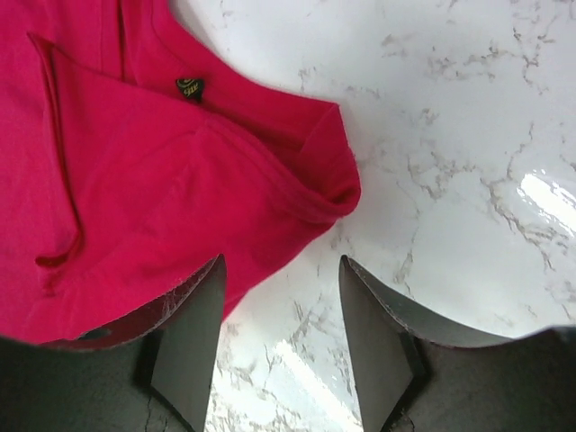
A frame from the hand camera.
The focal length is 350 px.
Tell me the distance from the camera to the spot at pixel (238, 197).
Approximately 7.0 inches
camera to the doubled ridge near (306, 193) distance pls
Approximately 6.1 inches
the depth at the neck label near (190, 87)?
Approximately 7.0 inches
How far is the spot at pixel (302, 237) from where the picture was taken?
Approximately 6.6 inches
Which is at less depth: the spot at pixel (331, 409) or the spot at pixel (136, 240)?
The spot at pixel (331, 409)
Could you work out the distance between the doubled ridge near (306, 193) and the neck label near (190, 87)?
Approximately 3.3 inches
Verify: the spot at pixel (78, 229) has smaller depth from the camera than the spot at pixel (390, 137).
No
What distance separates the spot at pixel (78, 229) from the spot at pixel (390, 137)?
Approximately 8.2 inches
